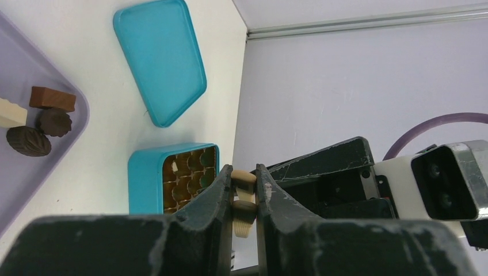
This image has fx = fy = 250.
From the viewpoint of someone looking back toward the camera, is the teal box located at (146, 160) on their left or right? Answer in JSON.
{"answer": "right"}
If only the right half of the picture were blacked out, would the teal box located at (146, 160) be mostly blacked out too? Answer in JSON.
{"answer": "no"}
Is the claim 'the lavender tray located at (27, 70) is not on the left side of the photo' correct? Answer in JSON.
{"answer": "no"}
